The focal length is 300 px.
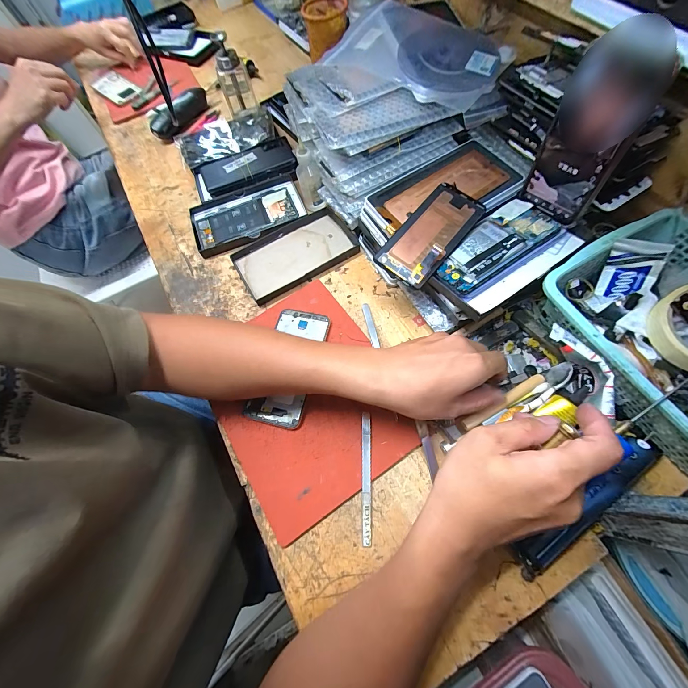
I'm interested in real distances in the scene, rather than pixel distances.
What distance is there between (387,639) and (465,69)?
21.86 inches

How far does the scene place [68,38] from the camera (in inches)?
24.71

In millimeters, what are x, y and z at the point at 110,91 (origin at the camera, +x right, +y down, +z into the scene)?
(-503, -544, 656)

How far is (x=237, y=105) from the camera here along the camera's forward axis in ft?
1.972

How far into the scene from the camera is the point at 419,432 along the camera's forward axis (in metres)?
0.331

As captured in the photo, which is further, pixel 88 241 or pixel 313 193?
pixel 88 241

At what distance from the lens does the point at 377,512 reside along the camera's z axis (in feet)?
1.033

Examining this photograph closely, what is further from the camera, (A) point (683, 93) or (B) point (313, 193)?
(B) point (313, 193)

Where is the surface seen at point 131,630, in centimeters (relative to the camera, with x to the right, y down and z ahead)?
(-13.8, 18.6, 19.8)

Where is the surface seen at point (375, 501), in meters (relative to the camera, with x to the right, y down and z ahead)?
(0.032, 0.165, 0.319)

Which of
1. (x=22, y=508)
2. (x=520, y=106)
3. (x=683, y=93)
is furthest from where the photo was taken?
(x=520, y=106)

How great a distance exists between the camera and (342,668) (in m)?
0.220

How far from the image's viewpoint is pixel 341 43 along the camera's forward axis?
15.69 inches

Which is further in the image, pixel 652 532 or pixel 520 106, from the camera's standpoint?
pixel 520 106

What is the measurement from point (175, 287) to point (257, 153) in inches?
10.82

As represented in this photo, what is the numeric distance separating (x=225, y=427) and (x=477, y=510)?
0.276m

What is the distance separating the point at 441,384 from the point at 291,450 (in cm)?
18.2

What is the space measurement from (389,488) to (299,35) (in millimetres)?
935

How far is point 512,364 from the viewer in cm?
35.7

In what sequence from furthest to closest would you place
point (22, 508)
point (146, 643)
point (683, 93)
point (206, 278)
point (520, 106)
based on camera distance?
1. point (206, 278)
2. point (520, 106)
3. point (683, 93)
4. point (146, 643)
5. point (22, 508)

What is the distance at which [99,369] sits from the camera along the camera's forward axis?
253 millimetres

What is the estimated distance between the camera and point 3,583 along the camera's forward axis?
0.511ft

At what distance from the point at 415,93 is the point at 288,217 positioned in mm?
229
